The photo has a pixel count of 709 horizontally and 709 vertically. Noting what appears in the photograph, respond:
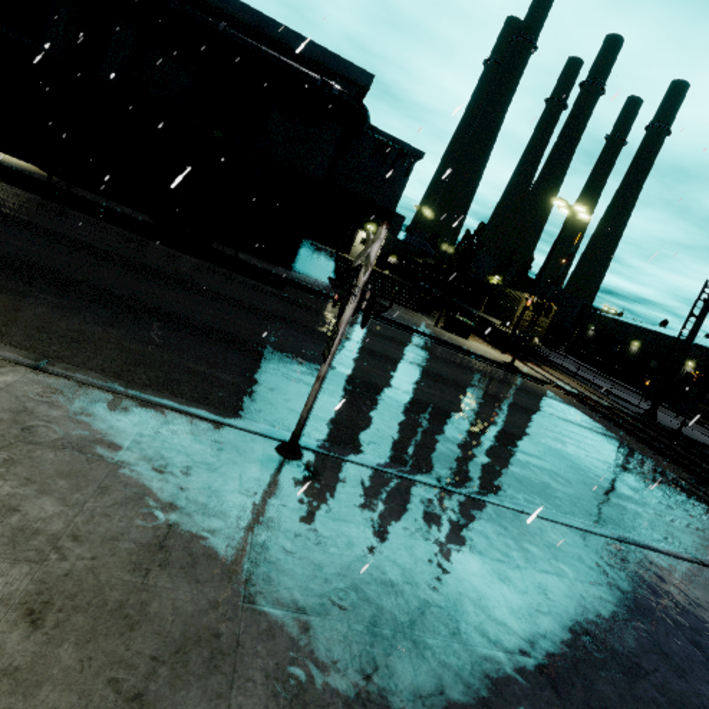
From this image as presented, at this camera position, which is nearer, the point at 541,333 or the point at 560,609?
the point at 560,609

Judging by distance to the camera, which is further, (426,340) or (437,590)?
(426,340)

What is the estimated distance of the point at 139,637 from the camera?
289cm

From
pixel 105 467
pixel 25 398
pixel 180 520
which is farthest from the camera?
pixel 25 398

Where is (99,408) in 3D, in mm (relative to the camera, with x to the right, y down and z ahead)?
(-2570, 530, 4979)

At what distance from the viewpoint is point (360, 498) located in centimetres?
527

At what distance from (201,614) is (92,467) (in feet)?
5.53

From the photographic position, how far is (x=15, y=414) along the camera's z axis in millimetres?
4376

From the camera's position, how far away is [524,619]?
14.3 feet

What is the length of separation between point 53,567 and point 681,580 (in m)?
7.68

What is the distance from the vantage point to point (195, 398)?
6.66 m

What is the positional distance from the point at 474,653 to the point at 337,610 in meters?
1.15

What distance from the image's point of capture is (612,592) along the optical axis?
215 inches

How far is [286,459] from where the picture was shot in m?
5.44

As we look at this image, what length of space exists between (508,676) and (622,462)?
1227 cm

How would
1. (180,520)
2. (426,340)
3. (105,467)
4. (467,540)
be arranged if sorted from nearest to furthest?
(180,520)
(105,467)
(467,540)
(426,340)

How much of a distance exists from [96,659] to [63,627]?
0.27m

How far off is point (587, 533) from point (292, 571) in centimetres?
510

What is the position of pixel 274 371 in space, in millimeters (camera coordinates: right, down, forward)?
(-1493, 295, 9039)

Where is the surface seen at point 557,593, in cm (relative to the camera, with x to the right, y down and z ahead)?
(221, 257, 498)

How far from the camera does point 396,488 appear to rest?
5.82m

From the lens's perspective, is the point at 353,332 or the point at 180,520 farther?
the point at 353,332

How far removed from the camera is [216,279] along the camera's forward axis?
1530 centimetres
